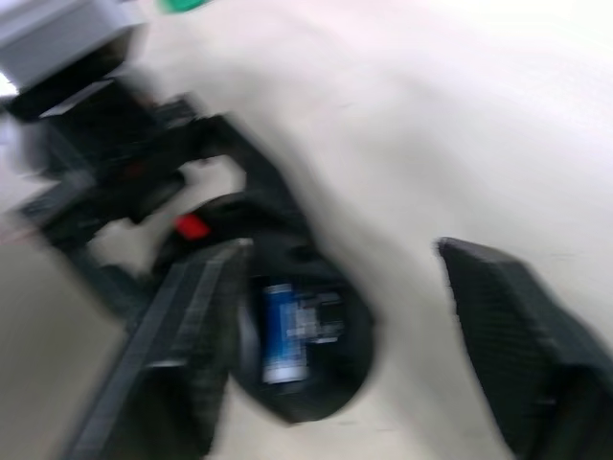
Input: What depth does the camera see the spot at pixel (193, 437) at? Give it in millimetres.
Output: Its depth is about 66 mm.
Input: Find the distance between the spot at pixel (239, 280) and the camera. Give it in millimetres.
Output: Maybe 102 mm.
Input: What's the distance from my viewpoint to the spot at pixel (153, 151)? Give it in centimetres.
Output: About 14.7 cm from the camera.
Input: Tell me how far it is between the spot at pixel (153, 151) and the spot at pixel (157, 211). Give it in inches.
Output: I get 1.4 in.
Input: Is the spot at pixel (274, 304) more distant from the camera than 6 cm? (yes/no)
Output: Yes.
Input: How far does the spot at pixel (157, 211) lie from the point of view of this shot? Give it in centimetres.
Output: The spot at pixel (157, 211) sits about 17.3 cm away.
